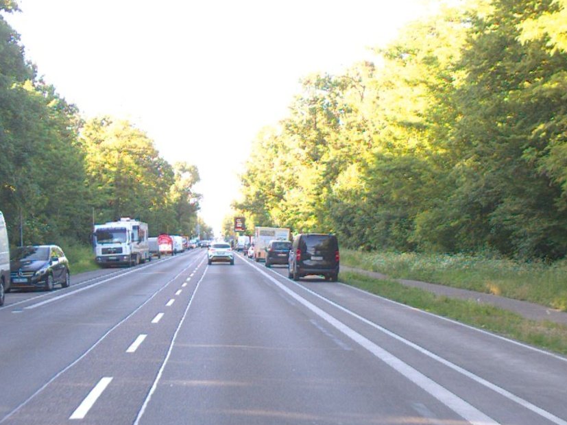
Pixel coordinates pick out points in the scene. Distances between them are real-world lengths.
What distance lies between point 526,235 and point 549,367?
27721mm

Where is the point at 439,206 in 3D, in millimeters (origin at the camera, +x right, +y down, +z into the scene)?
(7555, -253, 53720)

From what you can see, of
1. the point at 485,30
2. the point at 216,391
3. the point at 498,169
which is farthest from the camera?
the point at 485,30

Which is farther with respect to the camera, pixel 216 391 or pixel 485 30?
pixel 485 30

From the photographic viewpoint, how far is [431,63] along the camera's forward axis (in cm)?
5670

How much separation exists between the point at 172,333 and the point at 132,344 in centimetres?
207

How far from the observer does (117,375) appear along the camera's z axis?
12.6m

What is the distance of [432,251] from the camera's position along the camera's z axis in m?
52.1

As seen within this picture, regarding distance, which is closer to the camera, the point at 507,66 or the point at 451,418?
the point at 451,418

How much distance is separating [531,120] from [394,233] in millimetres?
28093

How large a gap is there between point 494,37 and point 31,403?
27.5 metres

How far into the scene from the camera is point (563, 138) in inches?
1302

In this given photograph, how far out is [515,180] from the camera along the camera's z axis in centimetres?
3406

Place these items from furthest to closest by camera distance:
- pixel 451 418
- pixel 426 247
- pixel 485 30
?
pixel 426 247 → pixel 485 30 → pixel 451 418

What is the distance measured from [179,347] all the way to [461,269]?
28328mm

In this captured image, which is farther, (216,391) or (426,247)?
(426,247)

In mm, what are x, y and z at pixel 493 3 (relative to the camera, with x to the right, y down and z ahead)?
(6748, -6399, 35860)

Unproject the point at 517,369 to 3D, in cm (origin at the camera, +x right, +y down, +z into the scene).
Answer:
(296, 189, 1406)

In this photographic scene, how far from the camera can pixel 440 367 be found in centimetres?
1393

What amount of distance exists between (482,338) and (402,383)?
6635 millimetres

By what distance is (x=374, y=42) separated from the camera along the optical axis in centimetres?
5748

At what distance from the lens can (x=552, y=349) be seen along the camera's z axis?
16629 mm

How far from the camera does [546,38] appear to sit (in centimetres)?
3356
